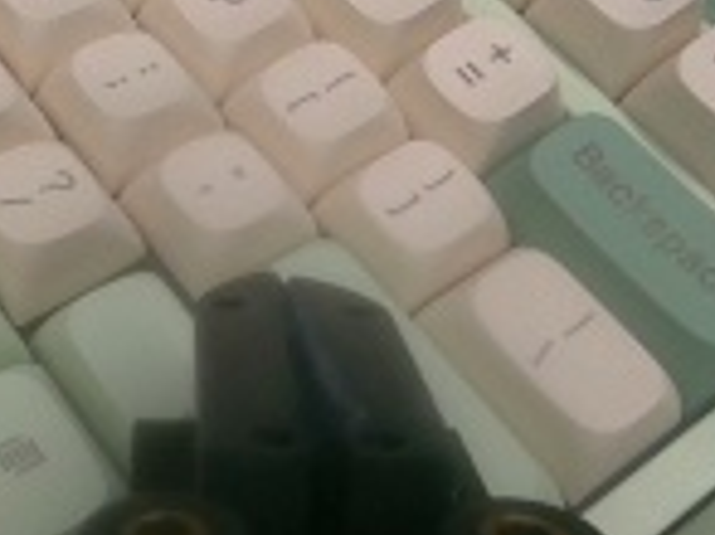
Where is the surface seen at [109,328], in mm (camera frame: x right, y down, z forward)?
(-26, 6, 109)

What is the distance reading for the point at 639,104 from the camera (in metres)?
0.144

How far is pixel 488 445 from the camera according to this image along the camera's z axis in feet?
0.373

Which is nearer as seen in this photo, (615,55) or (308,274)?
(308,274)

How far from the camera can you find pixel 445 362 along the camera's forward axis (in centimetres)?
11.9

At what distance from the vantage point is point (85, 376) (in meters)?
0.107

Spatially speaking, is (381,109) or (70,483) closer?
(70,483)

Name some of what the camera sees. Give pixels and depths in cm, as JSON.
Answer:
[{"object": "cream backslash key", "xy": [552, 367], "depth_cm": 11.8}, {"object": "pale green key", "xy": [124, 352], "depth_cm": 10.8}]

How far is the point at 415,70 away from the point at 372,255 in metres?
0.027

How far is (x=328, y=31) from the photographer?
0.142m

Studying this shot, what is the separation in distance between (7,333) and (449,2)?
0.072m

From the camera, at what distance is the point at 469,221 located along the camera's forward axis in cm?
12.7

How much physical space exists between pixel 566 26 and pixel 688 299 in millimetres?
44

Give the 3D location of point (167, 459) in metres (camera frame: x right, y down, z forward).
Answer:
(-0.015, 0.015, 0.082)

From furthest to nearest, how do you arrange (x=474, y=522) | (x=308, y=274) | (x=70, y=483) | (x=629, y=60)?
(x=629, y=60) → (x=308, y=274) → (x=70, y=483) → (x=474, y=522)

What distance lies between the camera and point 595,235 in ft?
0.418

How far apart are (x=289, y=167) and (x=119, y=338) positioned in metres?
0.033

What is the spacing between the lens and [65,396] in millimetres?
108
